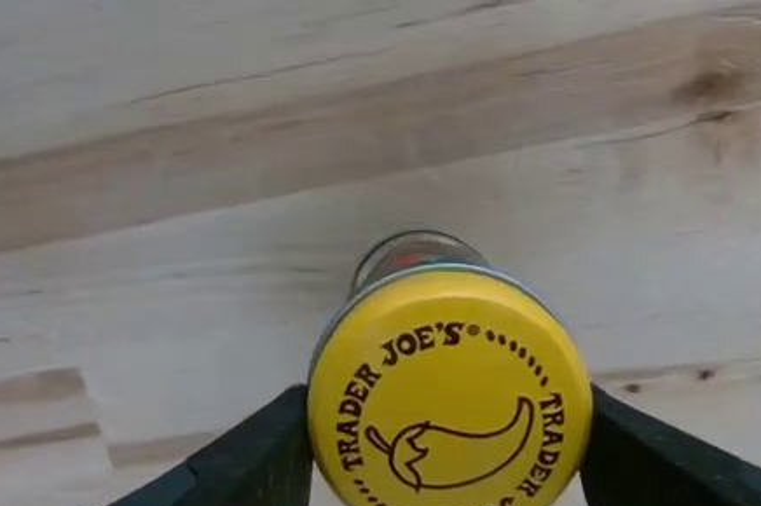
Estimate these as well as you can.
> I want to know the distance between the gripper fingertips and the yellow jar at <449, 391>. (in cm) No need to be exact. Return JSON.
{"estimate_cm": 2}
